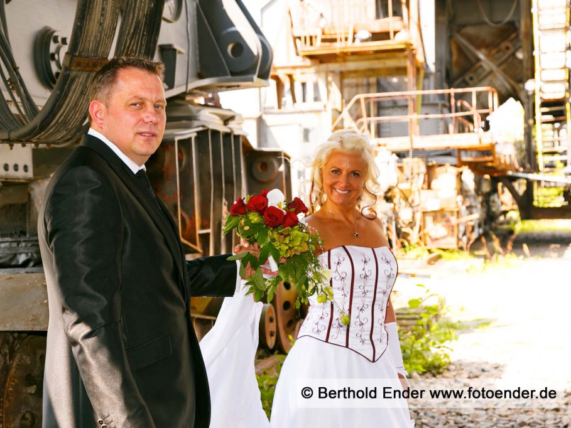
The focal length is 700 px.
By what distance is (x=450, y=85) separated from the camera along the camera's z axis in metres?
24.0

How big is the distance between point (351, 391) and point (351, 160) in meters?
1.15

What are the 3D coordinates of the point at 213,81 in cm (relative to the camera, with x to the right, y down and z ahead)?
(-69, -128, 674)

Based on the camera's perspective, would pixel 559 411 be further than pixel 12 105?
Yes

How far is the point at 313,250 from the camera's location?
324 centimetres

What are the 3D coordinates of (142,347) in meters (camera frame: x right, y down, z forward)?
(-0.46, 0.43, 2.27)

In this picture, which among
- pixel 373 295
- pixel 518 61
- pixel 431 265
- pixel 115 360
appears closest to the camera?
pixel 115 360

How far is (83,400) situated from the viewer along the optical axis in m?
2.27

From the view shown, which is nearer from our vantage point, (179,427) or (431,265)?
(179,427)

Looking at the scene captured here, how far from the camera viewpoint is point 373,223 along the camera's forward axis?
378 centimetres

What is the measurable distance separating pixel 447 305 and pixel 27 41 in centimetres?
735

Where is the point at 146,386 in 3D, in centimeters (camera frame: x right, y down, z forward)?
(-45, 56, 228)

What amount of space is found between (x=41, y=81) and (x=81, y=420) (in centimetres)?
291

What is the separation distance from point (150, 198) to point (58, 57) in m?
2.61

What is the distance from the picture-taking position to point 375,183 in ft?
12.2

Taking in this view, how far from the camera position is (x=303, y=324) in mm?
3563

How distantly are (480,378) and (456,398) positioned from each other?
61cm

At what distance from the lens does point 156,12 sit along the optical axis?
14.6ft

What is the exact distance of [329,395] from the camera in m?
3.30

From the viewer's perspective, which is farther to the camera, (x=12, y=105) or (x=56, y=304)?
(x=12, y=105)

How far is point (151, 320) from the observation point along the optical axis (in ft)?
7.54

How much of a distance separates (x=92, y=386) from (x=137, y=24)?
2865 millimetres

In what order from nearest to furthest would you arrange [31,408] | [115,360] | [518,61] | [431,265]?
[115,360], [31,408], [431,265], [518,61]
